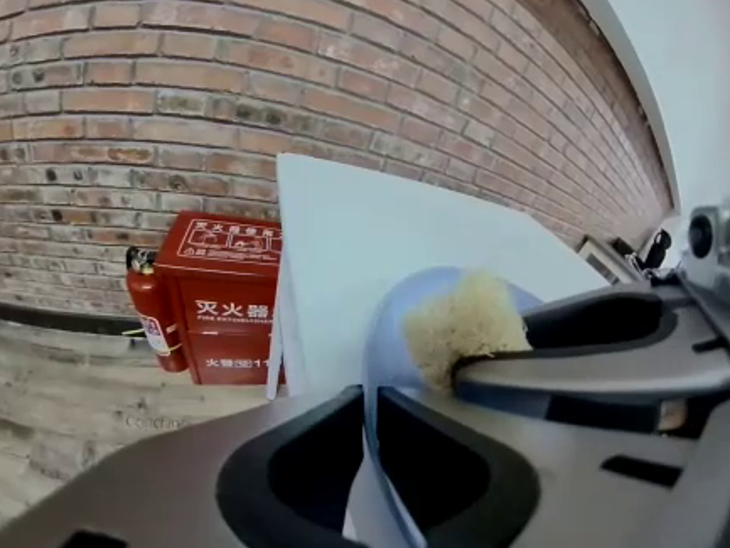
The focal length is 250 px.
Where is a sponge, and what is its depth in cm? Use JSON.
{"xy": [471, 321], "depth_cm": 9.7}
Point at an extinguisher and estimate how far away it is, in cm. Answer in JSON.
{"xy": [144, 285], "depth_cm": 52.4}
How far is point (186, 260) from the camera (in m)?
0.46
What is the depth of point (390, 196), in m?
0.45
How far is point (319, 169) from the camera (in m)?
0.44
